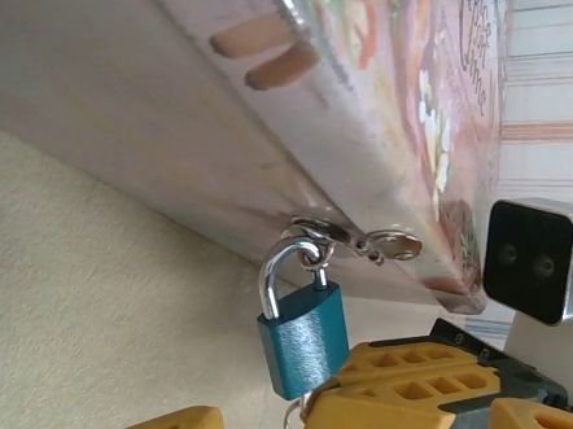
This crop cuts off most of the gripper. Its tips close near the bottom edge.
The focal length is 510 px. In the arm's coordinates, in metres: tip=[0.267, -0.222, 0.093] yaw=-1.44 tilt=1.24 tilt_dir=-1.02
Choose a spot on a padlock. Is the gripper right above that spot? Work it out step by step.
Padlock: at (302, 327)
Going straight down, the gripper lands at: (45, 371)
Gap right in the picture ≈ 0.030 m
Gap up in the picture ≈ 0.010 m
Picture right, in the arm's axes = (cos(yaw), sin(yaw)) = (cos(-1.44), sin(-1.44)) = (0.130, -0.991)
Picture up, in the arm's axes = (-sin(yaw), cos(yaw)) = (0.991, 0.130)
Move = gap right × picture right + gap up × picture up = 0.030 × (0.130, -0.991) + 0.010 × (0.991, 0.130) = (0.014, -0.028) m
New position = tip + move = (0.267, -0.222) + (0.014, -0.028) = (0.281, -0.250) m
Distance to move = √(0.014² + (-0.028)²) = 0.031 m
Lined up (within 0.02 m)? 0.031 ≥ 0.02, so no
